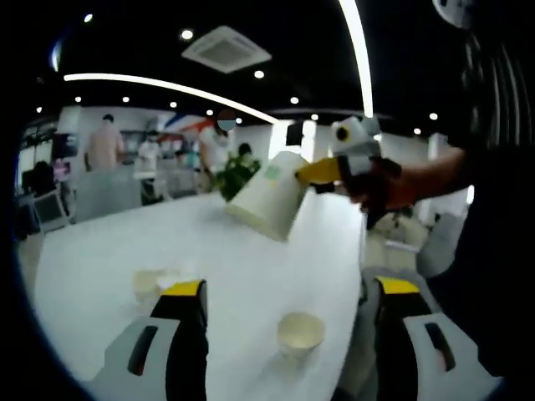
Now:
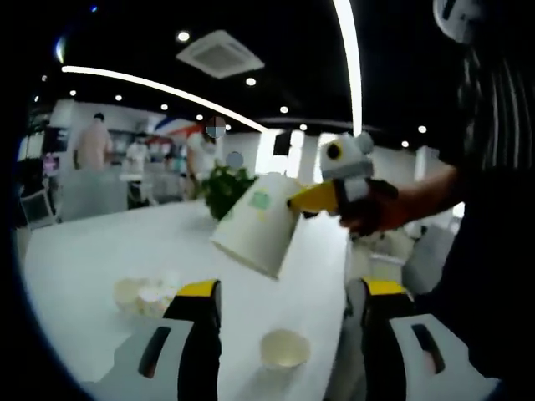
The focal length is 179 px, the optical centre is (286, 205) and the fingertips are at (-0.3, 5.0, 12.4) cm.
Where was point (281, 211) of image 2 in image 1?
[289, 182]
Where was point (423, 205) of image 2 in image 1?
[430, 185]
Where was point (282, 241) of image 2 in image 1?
[290, 210]
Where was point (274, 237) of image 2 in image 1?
[283, 206]
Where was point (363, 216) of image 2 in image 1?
[368, 191]
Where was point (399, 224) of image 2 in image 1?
[408, 203]
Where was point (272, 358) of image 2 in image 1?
[288, 342]
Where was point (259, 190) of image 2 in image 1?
[271, 165]
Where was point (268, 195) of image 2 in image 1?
[279, 168]
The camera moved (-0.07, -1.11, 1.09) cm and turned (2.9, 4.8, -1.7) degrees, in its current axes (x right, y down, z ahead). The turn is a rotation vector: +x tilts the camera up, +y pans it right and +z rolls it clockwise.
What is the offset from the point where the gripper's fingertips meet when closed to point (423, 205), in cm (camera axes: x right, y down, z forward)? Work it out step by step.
Same point in image 1: (430, 185)
Lens distortion: too large to triangulate
Depth by eye: about 22.8 cm
Right of the camera: about 22.2 cm
Down from the camera: about 0.0 cm
Offset = (right, down, depth) - fingertips = (22.2, 0.0, 22.8) - (-0.3, 5.0, 12.4) = (22.5, -5.0, 10.4) cm
If I closed now, would that point be between the fingertips? no
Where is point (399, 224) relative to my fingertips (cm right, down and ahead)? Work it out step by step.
Same point in image 1: (408, 203)
Lens distortion: too large to triangulate
Depth by eye: about 24.9 cm
Right of the camera: about 18.5 cm
Down from the camera: about 3.1 cm
Offset = (right, down, depth) - fingertips = (18.5, 3.1, 24.9) - (-0.3, 5.0, 12.4) = (18.8, -1.9, 12.5) cm
If I closed now, would that point be between the fingertips? no
